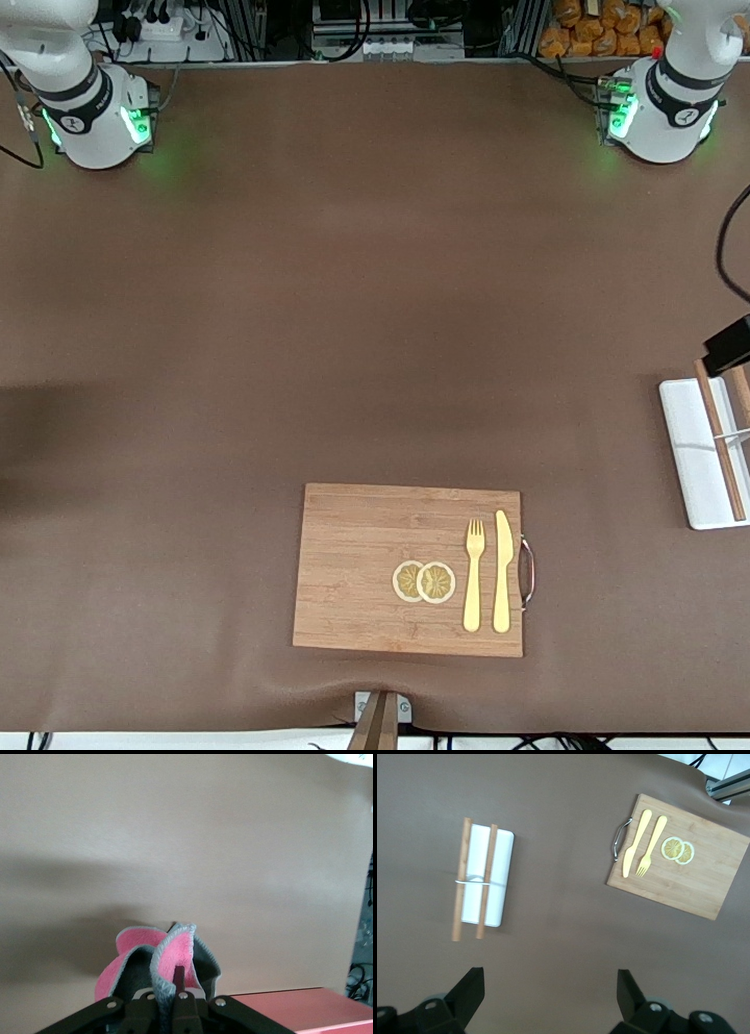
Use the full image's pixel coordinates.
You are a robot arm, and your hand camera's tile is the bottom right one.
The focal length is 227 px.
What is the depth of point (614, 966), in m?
0.634
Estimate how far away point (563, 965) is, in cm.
61.8
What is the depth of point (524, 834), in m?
0.554
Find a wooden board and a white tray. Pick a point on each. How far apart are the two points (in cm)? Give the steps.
Wooden board: at (703, 879), depth: about 60.7 cm
White tray: at (499, 888), depth: about 55.8 cm
Offset in the image plane: about 53.9 cm
Depth offset = 60.7 - 55.8 = 4.9 cm
Distance = sqrt(offset in the image plane^2 + depth offset^2) = sqrt(53.9^2 + 4.9^2) = 54.1 cm
